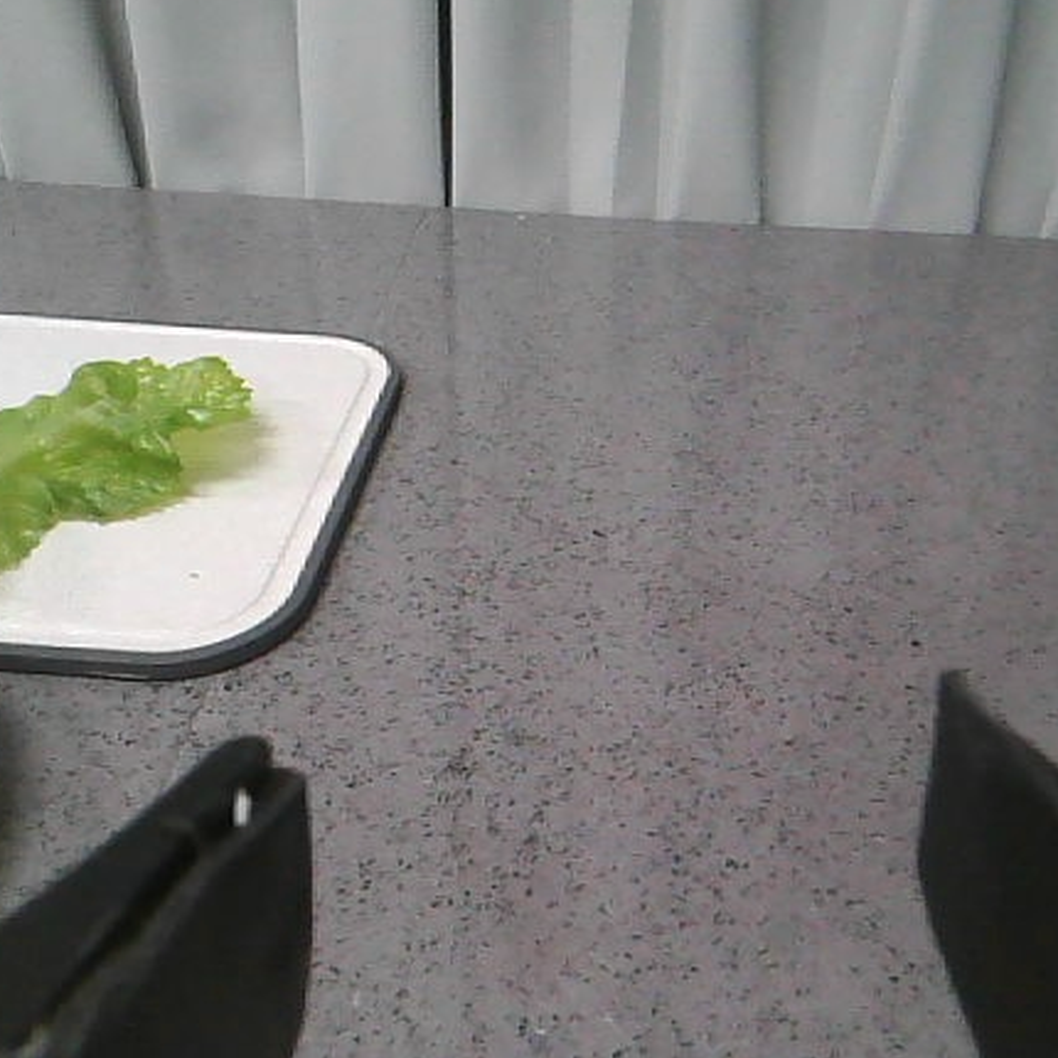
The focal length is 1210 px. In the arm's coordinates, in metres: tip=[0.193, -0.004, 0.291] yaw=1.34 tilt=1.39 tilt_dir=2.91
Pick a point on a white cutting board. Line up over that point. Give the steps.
White cutting board: pixel (276, 540)
Spot straight below the gripper: below the image
Offset right in the image ≈ -0.120 m
Offset up in the image ≈ 0.293 m
Image right, in the arm's axes = (cos(yaw), sin(yaw)) = (cos(1.34), sin(1.34)) = (0.229, 0.973)
Image up, in the arm's axes = (-sin(yaw), cos(yaw)) = (-0.973, 0.229)
Move = offset right × image right + offset up × image up = -0.120 × (0.229, 0.973) + 0.293 × (-0.973, 0.229) = (-0.313, -0.050) m
New position = tip + move = (0.193, -0.004) + (-0.313, -0.050) = (-0.120, -0.054) m
Distance to move = √((-0.313)² + (-0.050)²) = 0.317 m
Lined up before moving (within 0.02 m)? 0.317 ≥ 0.02, so no
